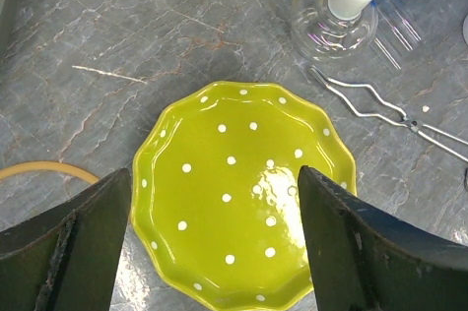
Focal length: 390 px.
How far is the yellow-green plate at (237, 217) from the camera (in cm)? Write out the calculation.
Real span ≈ 19.0 cm
Opposite edges: (190, 296), (283, 89)
Span in pixels = √((283 - 190)² + (296 - 89)²) = 227 px
Distance = focal length · real span / span in pixels = 390 · 19.0 / 227 = 32.6 cm
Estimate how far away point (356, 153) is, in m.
0.366
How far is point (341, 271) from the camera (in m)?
0.099
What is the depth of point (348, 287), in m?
0.094
